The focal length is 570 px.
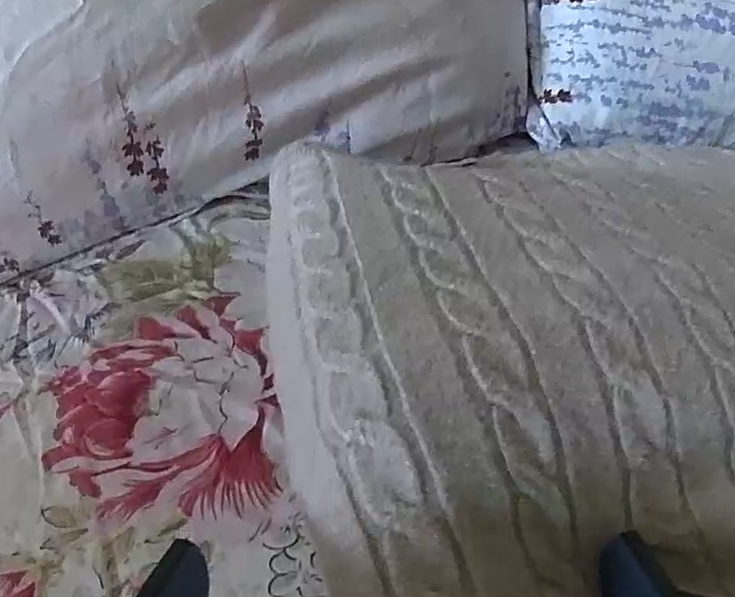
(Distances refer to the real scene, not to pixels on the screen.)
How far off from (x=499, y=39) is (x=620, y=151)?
0.114 meters

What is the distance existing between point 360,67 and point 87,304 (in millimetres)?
175

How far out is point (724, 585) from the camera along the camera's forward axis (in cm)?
8.6

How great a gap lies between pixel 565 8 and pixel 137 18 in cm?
23.2

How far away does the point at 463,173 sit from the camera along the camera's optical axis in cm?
18.7

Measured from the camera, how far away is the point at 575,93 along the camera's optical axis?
0.301 m

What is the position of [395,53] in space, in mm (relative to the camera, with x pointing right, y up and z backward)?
(13, 128, -273)

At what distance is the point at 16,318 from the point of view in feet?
0.818

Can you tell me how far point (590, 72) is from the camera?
0.957ft

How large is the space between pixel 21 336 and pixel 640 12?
375mm

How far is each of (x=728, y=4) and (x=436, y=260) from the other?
298 mm

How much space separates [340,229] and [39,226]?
0.188 meters

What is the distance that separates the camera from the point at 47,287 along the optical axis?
0.873ft

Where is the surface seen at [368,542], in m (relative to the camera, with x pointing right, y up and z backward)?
(0.000, -0.045, -0.097)

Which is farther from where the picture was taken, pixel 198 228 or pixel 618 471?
pixel 198 228

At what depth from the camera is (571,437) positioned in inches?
4.05

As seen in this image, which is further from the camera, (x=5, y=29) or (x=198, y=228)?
(x=198, y=228)

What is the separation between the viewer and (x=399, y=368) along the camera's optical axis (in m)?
0.117

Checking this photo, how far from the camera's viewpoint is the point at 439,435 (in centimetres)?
10.6

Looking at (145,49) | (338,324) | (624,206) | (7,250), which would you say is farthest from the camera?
(7,250)

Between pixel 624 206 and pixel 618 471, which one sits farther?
pixel 624 206

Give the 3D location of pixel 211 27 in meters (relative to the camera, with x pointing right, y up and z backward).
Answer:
(-0.072, 0.128, -0.234)

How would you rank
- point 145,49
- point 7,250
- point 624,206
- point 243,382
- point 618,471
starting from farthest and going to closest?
1. point 7,250
2. point 145,49
3. point 243,382
4. point 624,206
5. point 618,471
